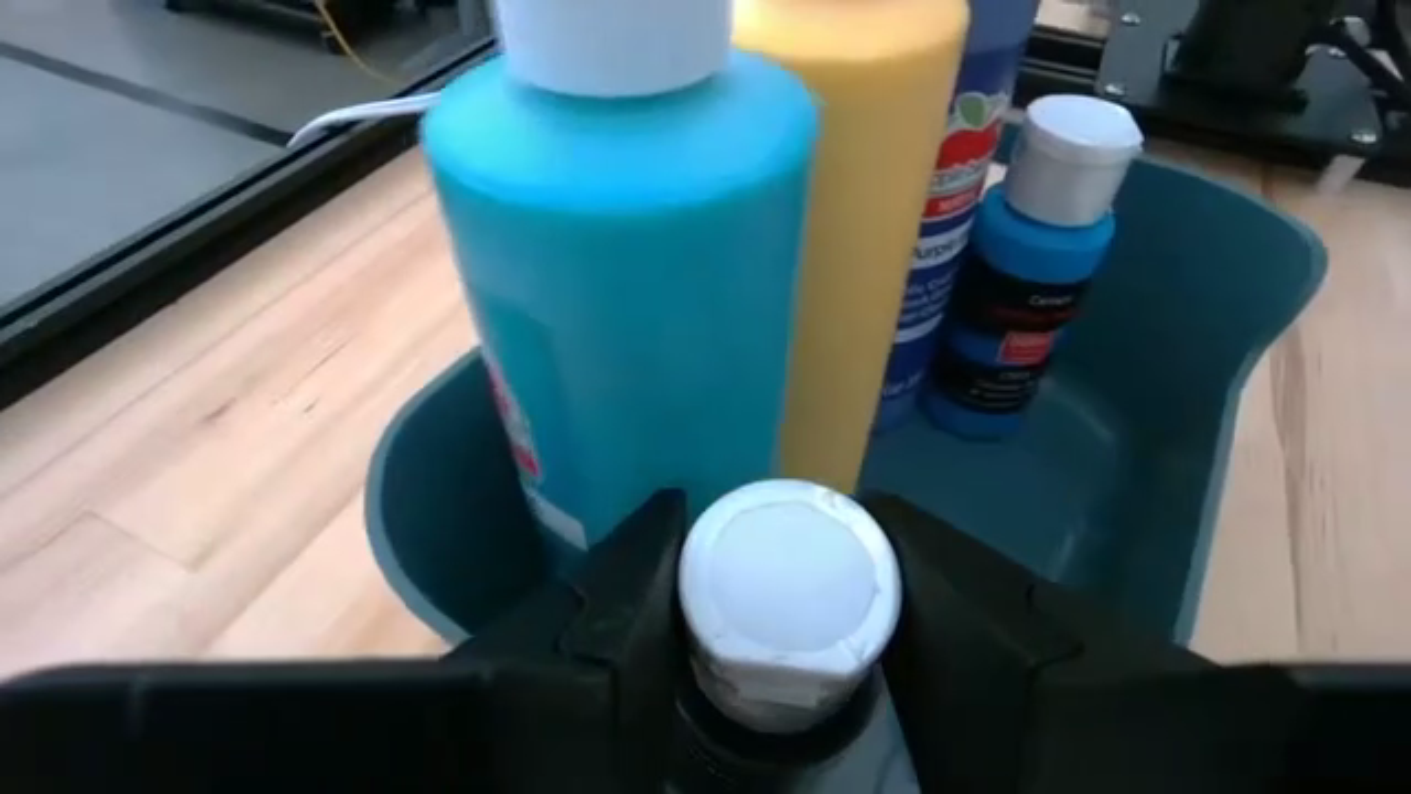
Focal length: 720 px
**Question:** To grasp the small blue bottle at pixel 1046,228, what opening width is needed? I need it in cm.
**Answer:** Somewhere near 3.2 centimetres.

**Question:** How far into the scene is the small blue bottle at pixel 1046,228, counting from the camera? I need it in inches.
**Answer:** It's 7.1 inches away.

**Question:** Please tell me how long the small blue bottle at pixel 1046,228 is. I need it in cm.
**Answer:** I'd say 10.1 centimetres.

